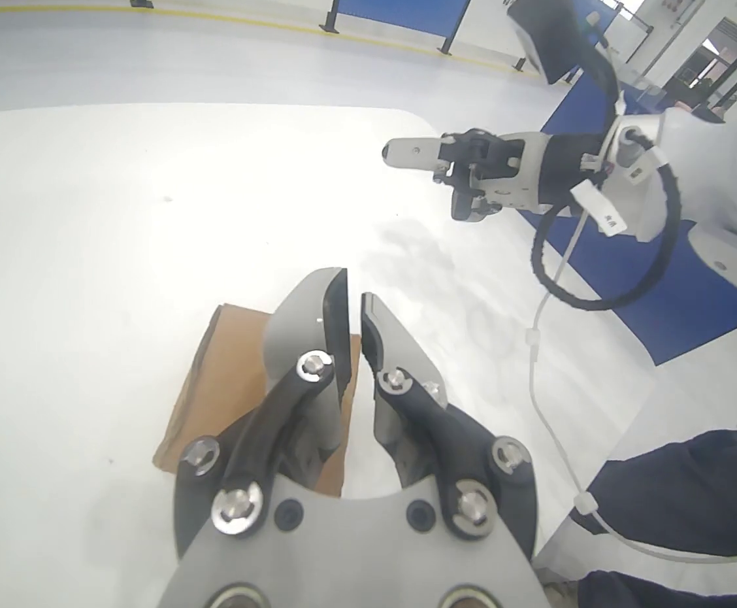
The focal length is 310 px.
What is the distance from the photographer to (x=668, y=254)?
0.15 meters

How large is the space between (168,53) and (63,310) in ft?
7.46

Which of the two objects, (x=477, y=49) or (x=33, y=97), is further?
(x=477, y=49)

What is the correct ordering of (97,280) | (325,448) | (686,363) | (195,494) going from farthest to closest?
1. (686,363)
2. (97,280)
3. (325,448)
4. (195,494)

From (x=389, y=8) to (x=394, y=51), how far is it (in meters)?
0.33

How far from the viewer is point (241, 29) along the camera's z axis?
210.6 centimetres

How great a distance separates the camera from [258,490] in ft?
0.20

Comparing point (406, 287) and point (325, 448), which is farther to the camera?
point (406, 287)

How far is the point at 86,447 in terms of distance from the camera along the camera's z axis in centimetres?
17.4

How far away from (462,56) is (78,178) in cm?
422.3

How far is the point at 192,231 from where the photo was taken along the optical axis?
28.6 cm

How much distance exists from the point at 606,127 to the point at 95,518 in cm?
37.2

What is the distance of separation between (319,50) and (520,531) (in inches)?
119.07

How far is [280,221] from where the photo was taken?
1.078 ft

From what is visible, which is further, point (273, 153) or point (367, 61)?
point (367, 61)

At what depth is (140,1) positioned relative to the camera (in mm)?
1834

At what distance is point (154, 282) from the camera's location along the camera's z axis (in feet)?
0.81

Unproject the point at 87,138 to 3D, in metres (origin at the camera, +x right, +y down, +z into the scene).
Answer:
(-0.303, -0.178, 0.306)

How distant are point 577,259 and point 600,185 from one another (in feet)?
1.10

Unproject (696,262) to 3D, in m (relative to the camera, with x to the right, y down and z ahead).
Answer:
(0.421, -0.053, 0.384)

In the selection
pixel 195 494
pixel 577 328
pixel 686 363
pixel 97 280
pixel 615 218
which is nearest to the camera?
pixel 195 494

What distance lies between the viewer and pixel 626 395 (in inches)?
13.80

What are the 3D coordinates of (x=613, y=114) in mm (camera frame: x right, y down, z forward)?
(149, -115, 181)
